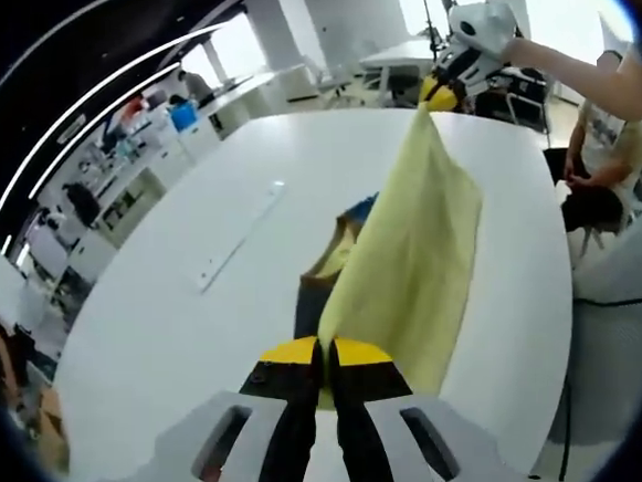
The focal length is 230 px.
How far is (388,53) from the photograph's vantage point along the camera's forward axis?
173.6 cm

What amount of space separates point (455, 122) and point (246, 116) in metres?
2.970

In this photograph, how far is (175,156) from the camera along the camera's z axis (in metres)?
1.772

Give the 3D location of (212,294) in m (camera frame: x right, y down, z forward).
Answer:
(-0.187, 0.093, 0.368)

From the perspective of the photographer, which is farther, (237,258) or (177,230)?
(177,230)

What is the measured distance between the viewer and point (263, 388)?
0.225 ft

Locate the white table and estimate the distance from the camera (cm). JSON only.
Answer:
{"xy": [181, 311], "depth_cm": 36.4}

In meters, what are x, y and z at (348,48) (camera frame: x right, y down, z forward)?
(0.512, -3.628, 3.293)

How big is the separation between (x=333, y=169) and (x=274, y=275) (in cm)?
27.1

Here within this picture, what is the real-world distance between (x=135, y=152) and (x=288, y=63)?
3579 mm

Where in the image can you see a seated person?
(600,156)

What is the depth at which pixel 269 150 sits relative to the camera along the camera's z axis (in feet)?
2.207

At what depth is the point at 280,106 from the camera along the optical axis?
2710 mm

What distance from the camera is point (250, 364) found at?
27.1cm

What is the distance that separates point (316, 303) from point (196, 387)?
22.8 centimetres

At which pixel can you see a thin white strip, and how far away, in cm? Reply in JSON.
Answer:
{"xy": [242, 234], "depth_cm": 44.4}

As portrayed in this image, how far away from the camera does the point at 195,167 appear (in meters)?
0.833

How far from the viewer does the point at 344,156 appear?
0.521m

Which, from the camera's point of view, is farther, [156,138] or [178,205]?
[156,138]

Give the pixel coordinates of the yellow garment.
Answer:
[407, 269]

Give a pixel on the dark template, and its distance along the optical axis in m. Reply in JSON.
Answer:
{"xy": [314, 301], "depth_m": 0.302}
